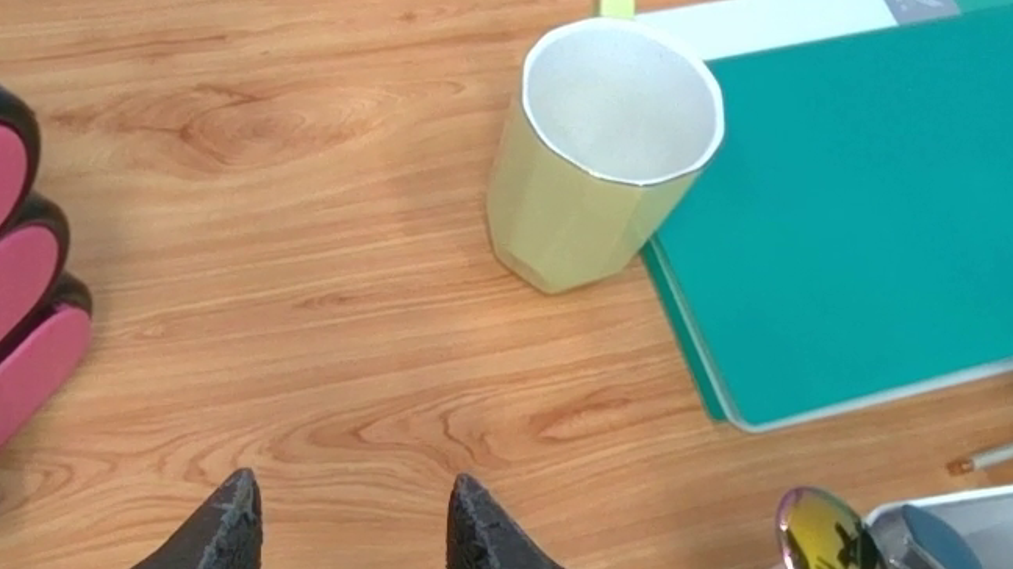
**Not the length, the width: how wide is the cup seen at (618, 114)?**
About 8.2 cm.

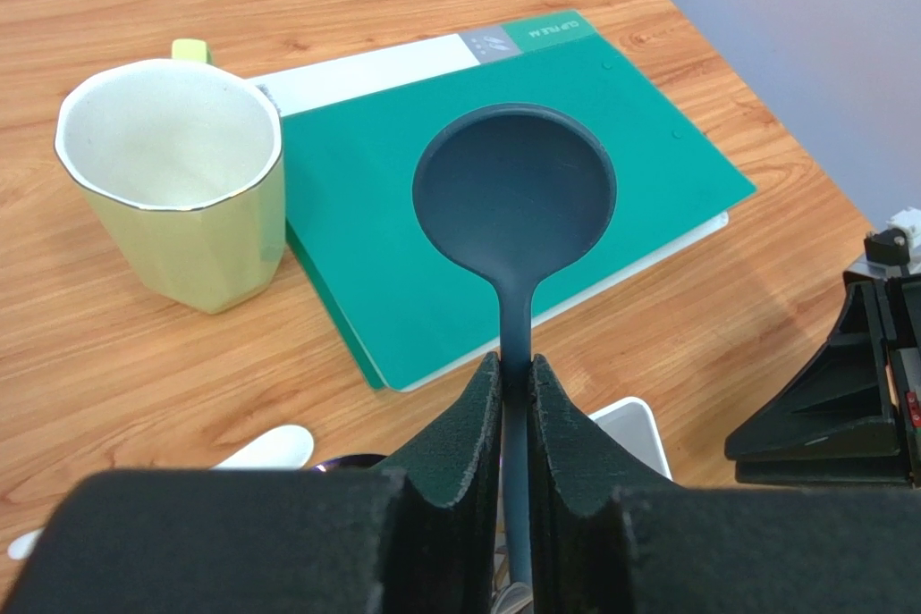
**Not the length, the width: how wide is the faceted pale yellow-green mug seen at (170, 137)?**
About 8.4 cm.

